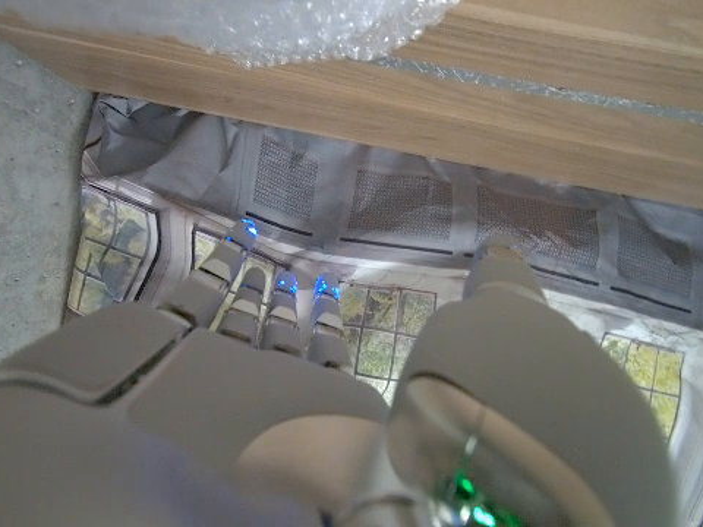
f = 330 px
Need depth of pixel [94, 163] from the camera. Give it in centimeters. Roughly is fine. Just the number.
53
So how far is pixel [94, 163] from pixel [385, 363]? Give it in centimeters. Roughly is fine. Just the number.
59
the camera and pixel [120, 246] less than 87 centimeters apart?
Yep
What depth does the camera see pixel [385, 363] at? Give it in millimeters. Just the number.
520
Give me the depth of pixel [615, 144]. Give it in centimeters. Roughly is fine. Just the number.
43
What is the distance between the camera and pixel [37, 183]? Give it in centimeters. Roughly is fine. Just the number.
47
